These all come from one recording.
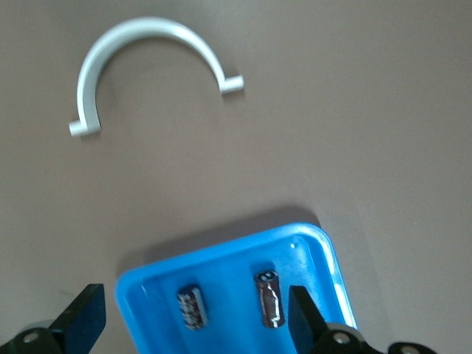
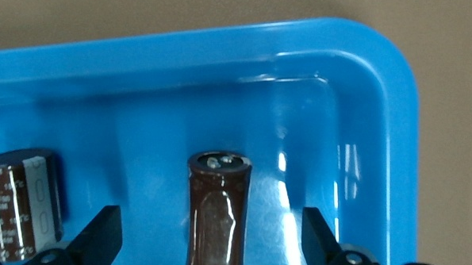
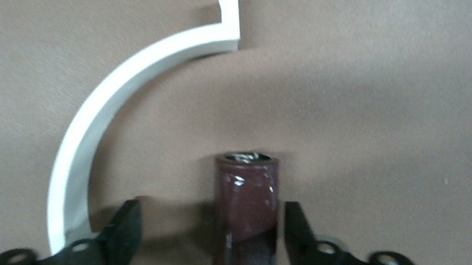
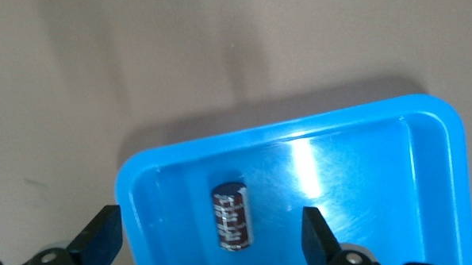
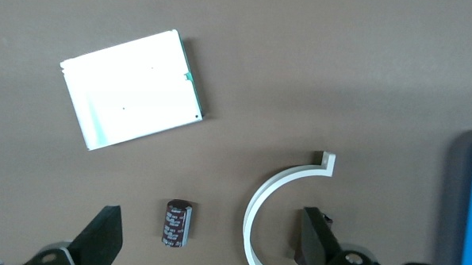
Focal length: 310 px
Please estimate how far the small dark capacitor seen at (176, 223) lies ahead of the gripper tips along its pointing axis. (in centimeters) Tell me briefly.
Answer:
Still 18.2 cm.
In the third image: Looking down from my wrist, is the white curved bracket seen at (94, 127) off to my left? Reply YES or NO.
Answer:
YES
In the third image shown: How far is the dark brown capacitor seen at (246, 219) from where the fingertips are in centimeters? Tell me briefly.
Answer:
Around 4.0 cm, I'd say.
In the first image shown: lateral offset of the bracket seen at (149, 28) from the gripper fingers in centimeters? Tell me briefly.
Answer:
About 5.9 cm to the left.
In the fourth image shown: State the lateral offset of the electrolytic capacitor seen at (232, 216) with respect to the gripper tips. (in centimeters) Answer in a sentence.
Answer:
It's 1.1 cm to the right.
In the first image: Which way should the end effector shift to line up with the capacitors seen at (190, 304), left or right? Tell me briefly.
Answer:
The capacitors seen at (190, 304)? left.
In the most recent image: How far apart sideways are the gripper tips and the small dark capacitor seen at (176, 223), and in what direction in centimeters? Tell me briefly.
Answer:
Should be 5.3 cm to the left.
